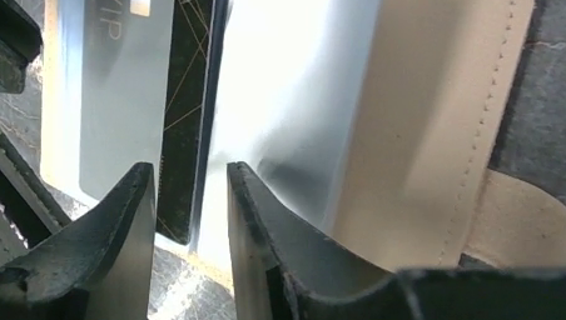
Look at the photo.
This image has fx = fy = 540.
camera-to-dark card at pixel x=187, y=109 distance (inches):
6.4
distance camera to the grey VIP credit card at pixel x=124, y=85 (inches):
6.8
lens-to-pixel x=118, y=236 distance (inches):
3.5
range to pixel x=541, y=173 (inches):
5.0
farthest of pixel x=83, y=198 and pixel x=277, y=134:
pixel x=83, y=198
